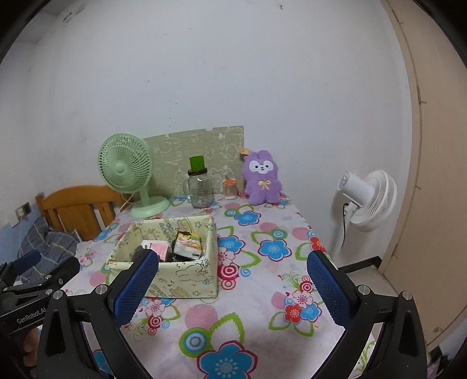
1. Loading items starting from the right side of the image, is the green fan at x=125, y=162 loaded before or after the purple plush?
after
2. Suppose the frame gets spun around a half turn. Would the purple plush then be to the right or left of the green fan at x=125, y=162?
left
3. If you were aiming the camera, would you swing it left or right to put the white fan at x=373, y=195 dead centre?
right
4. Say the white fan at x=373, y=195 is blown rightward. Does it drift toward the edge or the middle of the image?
the edge
